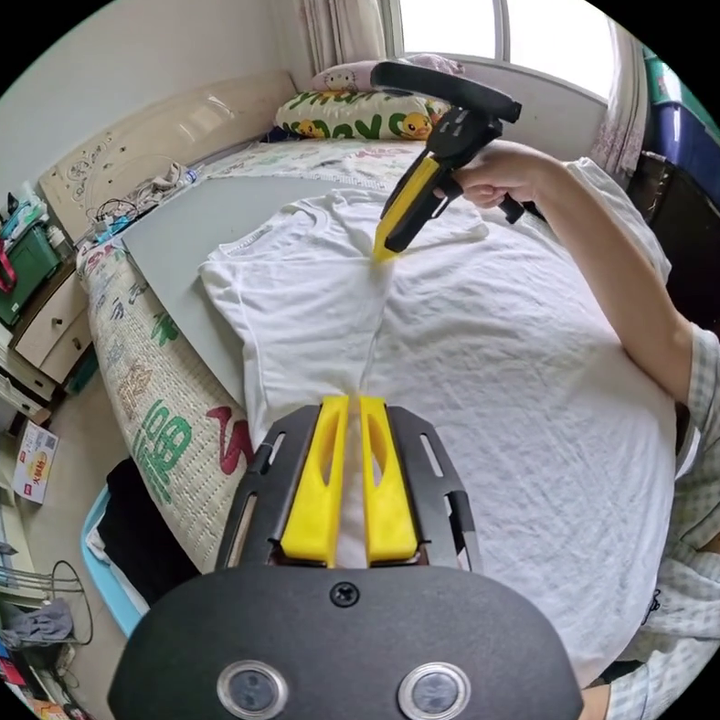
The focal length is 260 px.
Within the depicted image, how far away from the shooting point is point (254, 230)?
600 mm

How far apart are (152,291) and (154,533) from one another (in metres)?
0.638

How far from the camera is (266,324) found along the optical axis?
0.383 m

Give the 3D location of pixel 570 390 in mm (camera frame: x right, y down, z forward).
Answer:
(286, 32, 279)

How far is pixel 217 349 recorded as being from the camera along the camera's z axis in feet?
1.202

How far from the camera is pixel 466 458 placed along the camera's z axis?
9.85 inches

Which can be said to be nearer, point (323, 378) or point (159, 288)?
point (323, 378)

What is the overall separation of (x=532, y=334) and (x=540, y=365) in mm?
56

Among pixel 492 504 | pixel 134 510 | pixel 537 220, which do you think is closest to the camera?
pixel 492 504

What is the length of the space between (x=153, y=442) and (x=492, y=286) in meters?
0.611

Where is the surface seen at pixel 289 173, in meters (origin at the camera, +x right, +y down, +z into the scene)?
(-0.298, -0.835, 0.952)

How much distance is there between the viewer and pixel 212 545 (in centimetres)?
22.0

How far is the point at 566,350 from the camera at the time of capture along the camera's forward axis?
12.47 inches

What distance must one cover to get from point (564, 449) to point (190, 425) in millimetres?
497

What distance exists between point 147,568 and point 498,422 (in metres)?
0.807

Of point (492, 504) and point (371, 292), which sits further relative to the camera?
point (371, 292)

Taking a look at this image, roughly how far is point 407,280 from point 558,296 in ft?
0.951

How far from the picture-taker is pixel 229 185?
3.306ft

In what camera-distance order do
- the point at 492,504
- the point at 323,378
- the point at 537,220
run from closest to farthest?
the point at 492,504, the point at 323,378, the point at 537,220

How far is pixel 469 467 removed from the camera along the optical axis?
0.244 meters

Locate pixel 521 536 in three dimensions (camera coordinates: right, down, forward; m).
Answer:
(0.170, 0.175, 0.192)

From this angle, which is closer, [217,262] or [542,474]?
[542,474]

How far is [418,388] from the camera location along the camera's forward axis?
301 millimetres
